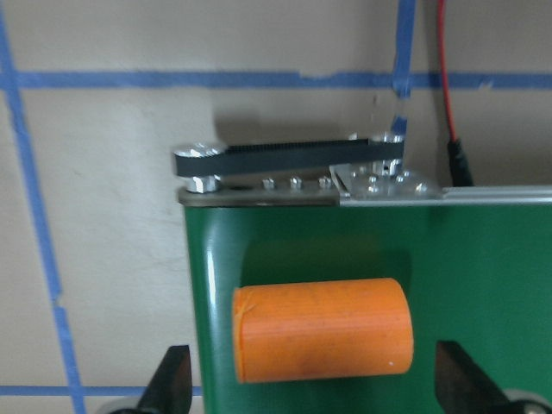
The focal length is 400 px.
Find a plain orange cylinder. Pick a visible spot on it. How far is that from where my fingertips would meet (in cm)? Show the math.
Where the fingertips would meet: pixel (309, 352), depth ≈ 16.0 cm
Plain orange cylinder: pixel (324, 327), depth ≈ 18.6 cm
Ahead = object depth - fingertip depth = 18.6 - 16.0 = 2.6 cm
Right of the fingertips ≈ 0.9 cm
Down from the fingertips ≈ -0.2 cm
Total distance = √(ahead² + right² + down²) = √(2.6² + 0.9² + (-0.2)²) = 2.8 cm
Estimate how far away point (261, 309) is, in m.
0.189
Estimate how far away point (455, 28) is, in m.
0.237
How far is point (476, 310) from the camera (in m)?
0.219
